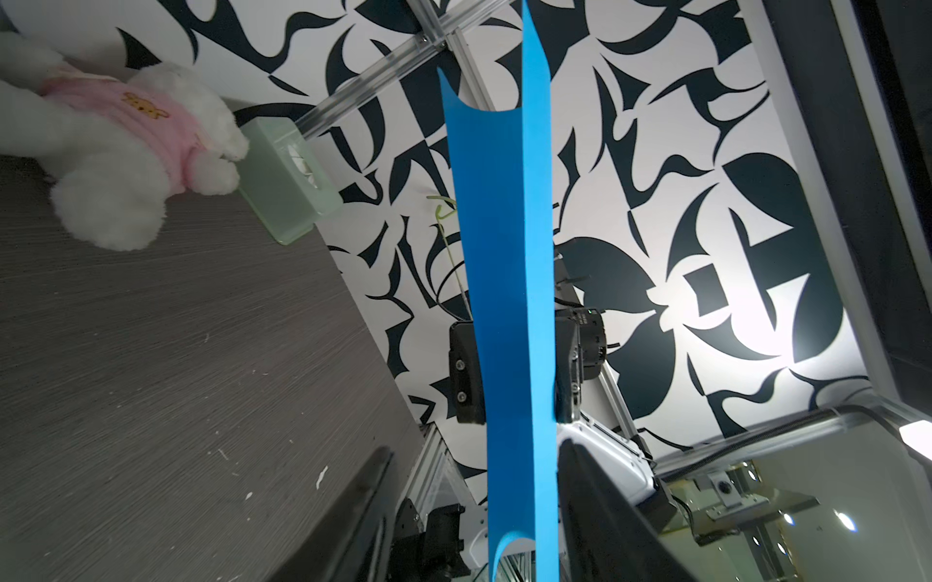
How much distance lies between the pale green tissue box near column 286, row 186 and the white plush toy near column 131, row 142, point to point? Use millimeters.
It's about 237 millimeters.
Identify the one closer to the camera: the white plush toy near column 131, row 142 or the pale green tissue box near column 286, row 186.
It looks like the white plush toy is nearer.
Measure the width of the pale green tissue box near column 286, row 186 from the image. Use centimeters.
Something like 14.4 centimeters.
